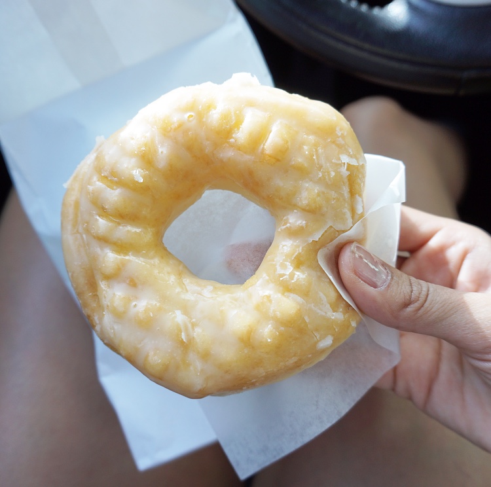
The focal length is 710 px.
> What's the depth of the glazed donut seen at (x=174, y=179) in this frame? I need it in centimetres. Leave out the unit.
22.5
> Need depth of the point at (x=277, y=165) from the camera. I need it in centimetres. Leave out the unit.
21.9
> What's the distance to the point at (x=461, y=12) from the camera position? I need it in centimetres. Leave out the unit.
31.3
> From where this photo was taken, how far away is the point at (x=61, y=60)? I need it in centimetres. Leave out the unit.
29.2
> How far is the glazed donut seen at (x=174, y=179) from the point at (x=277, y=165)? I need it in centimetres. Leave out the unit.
3.3
